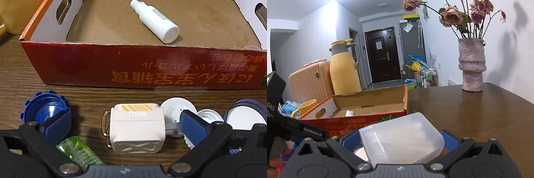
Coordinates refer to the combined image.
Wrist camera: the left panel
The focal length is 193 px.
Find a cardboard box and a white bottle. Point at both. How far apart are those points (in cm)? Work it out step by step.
Cardboard box: at (165, 69), depth ≈ 17.7 cm
White bottle: at (155, 21), depth ≈ 25.0 cm
Gap across the image ≈ 6.3 cm
Depth gap = 25.0 - 17.7 = 7.3 cm
Total distance = √(gap across the image² + depth gap²) = √(6.3² + 7.3²) = 9.6 cm
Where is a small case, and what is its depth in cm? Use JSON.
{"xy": [137, 128], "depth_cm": 14.1}
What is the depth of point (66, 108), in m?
0.169
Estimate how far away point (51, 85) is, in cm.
21.8
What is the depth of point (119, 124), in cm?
14.4
